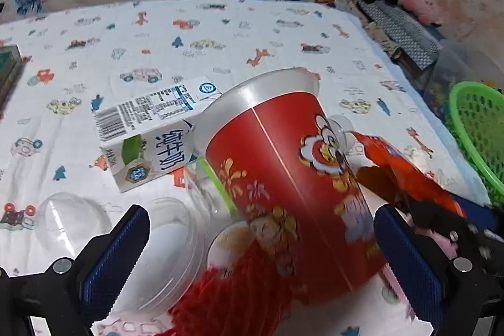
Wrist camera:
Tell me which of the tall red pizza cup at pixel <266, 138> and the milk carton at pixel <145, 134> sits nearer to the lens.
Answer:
the tall red pizza cup
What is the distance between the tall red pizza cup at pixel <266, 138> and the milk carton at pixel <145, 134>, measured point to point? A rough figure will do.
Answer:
4 inches
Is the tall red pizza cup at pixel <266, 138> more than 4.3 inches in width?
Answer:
no
